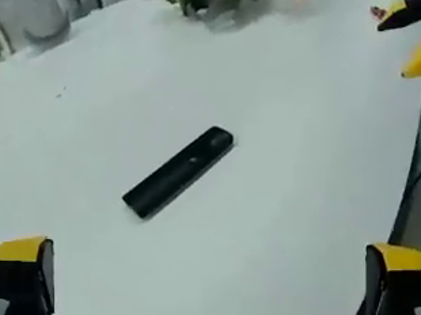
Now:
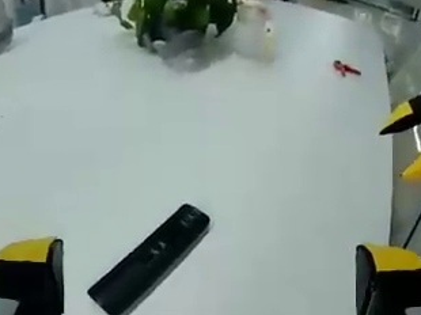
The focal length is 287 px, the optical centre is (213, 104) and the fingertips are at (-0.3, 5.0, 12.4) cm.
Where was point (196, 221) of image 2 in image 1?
[221, 140]
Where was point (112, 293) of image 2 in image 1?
[142, 199]
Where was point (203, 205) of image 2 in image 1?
[229, 127]
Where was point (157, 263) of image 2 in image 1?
[184, 175]
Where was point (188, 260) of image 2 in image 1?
[212, 170]
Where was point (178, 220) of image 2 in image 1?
[206, 139]
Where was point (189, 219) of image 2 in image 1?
[216, 138]
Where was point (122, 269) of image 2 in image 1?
[153, 180]
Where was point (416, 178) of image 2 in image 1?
[419, 73]
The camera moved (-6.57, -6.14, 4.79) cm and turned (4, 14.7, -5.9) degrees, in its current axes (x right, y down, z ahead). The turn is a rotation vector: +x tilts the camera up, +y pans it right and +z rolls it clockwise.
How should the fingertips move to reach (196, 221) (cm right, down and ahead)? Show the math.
Match in image 1: (221, 140)
Lens distortion: too large to triangulate
Estimated depth ≈ 28.5 cm
Right of the camera ≈ -1.8 cm
Down from the camera ≈ 12.5 cm
Offset = (right, down, depth) − fingertips = (-1.8, 12.5, 28.5) − (-0.3, 5.0, 12.4) = (-1.5, 7.5, 16.1) cm
Is that point where the fingertips would close? no
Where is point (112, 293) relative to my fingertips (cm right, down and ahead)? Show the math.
Match in image 1: (142, 199)
Lens distortion: too large to triangulate
Estimated depth ≈ 20.1 cm
Right of the camera ≈ -9.0 cm
Down from the camera ≈ 16.8 cm
Offset = (right, down, depth) − fingertips = (-9.0, 16.8, 20.1) − (-0.3, 5.0, 12.4) = (-8.7, 11.8, 7.7) cm
Is that point where the fingertips would close? no
